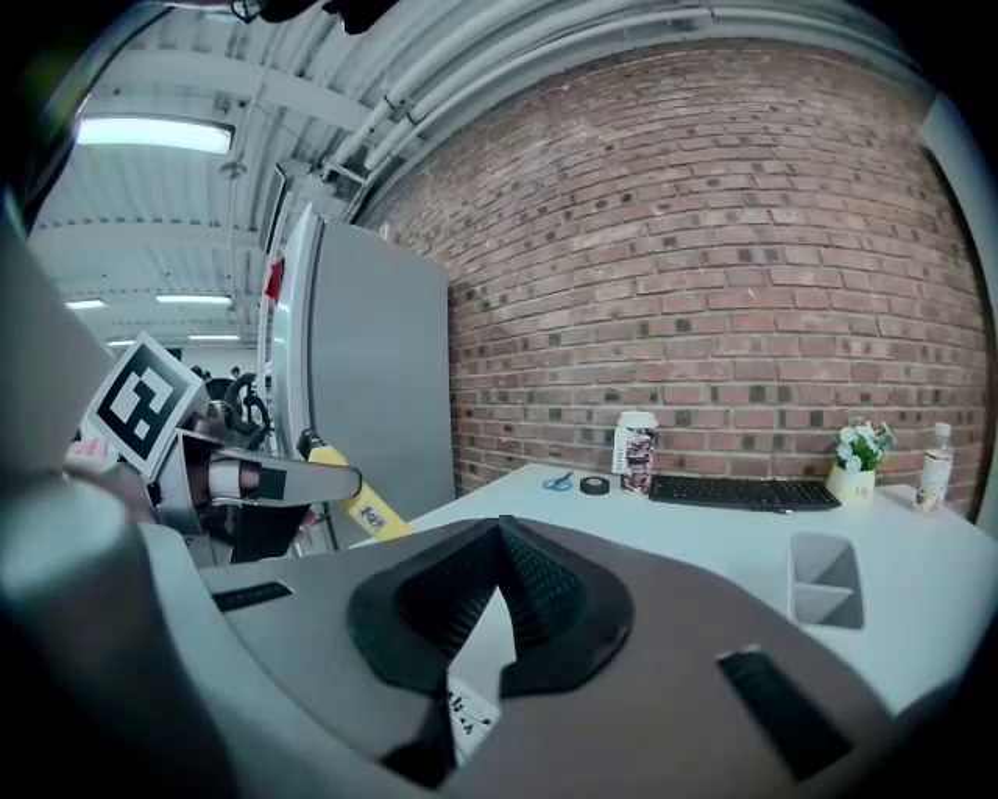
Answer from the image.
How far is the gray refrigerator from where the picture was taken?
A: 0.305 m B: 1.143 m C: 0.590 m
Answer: C
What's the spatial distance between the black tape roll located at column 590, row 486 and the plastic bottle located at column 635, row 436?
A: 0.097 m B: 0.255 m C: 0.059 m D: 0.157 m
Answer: D
